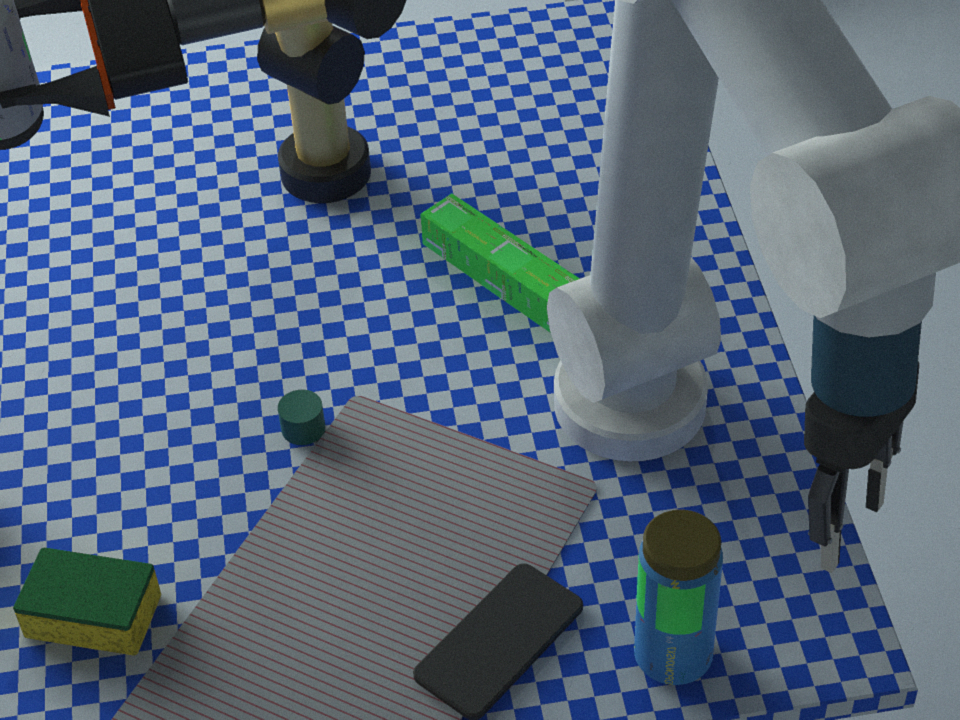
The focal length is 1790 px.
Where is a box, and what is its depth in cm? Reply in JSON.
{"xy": [493, 257], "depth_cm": 166.7}
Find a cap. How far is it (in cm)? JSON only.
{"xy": [301, 417], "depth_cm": 155.1}
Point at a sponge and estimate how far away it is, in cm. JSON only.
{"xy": [88, 601], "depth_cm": 141.3}
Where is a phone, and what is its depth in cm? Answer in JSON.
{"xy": [497, 641], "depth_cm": 141.1}
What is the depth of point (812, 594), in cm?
144.4
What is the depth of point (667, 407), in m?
1.540
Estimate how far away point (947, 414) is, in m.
2.793
